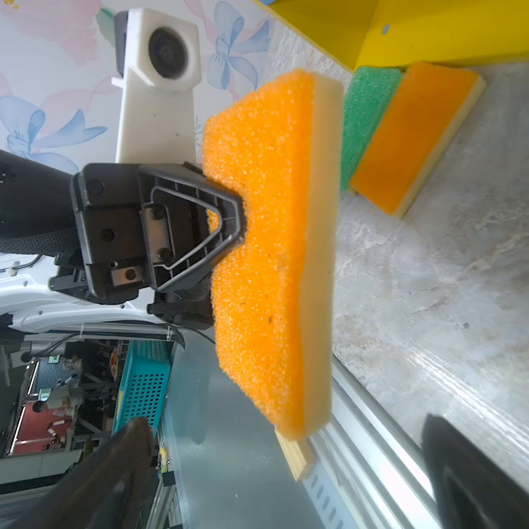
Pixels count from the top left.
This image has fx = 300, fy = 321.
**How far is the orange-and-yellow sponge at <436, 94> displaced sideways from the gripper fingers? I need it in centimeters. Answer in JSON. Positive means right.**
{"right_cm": 12.6}

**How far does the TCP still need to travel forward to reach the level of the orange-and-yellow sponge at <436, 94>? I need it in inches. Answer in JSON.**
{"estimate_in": 8.3}

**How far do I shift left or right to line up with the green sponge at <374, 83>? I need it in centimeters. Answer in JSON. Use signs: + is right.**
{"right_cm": 9.5}

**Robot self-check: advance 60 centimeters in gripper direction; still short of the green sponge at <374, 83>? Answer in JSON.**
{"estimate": false}

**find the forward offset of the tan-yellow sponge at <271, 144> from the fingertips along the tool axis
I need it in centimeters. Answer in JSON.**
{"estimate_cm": 4.6}

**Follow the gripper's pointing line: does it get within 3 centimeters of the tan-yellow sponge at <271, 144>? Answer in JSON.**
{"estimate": false}

